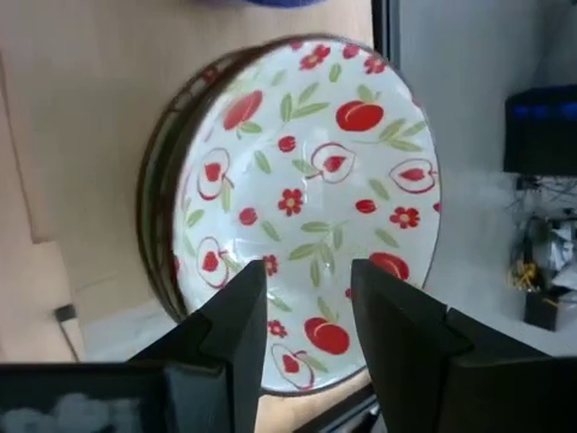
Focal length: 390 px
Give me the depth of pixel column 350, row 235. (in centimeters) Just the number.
18.7
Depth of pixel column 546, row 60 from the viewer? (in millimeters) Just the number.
2582
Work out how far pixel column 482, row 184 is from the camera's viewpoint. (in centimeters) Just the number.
234.4
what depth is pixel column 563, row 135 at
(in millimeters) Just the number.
2199
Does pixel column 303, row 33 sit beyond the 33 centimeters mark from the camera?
no
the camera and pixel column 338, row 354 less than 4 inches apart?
no
